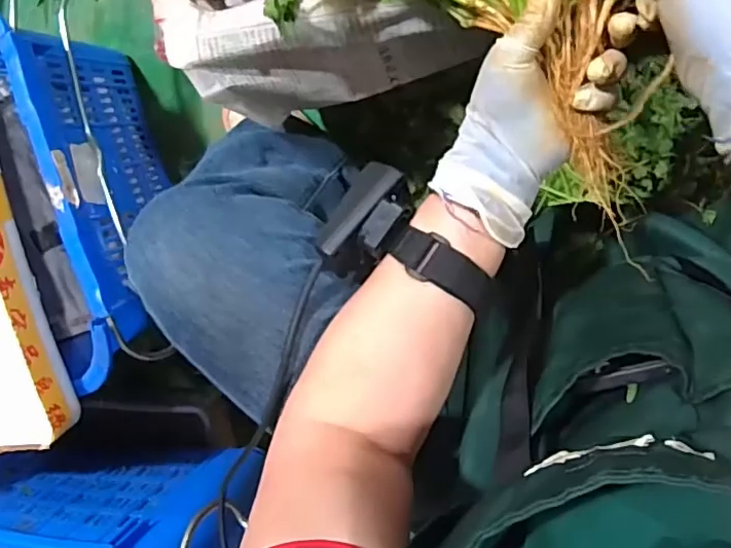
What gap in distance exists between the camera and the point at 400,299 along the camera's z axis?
1.137 feet

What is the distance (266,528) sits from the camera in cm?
27.4

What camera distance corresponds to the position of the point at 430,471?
0.395m

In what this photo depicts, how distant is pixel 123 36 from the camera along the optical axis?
0.838 m

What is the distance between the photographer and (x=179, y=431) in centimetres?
132.4

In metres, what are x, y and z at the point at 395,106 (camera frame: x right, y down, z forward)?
(0.033, -0.198, 0.735)

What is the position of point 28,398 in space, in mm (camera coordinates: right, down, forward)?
(-342, 129, 564)

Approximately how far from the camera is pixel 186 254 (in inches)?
14.39

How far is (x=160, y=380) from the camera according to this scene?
34.70 inches

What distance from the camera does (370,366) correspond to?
338 mm

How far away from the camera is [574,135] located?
35.7 centimetres
